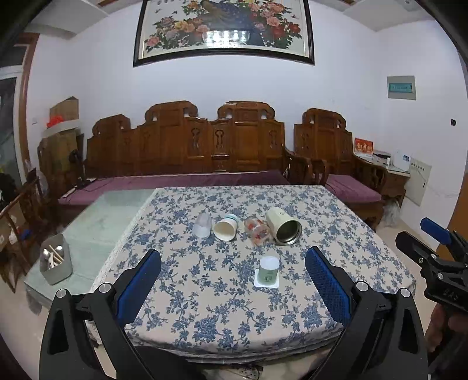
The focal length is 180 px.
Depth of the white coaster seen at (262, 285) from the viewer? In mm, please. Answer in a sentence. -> The distance from the camera to the white coaster seen at (262, 285) is 408 millimetres.
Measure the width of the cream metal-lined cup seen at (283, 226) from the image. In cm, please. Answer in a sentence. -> The width across the cream metal-lined cup seen at (283, 226) works out to 7.9 centimetres.
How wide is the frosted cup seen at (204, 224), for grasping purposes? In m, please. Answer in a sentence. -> A gripper closing on the frosted cup seen at (204, 224) needs an opening of about 0.058 metres.
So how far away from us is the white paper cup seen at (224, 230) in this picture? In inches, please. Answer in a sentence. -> The z-distance from the camera to the white paper cup seen at (224, 230) is 22.3 inches.
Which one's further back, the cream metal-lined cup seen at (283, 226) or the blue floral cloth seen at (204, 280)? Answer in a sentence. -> Between the cream metal-lined cup seen at (283, 226) and the blue floral cloth seen at (204, 280), the object deeper in the scene is the cream metal-lined cup.
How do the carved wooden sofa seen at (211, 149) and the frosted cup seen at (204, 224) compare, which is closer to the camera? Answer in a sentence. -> Comparing how far the carved wooden sofa seen at (211, 149) and the frosted cup seen at (204, 224) are from the camera, the nearer is the frosted cup.
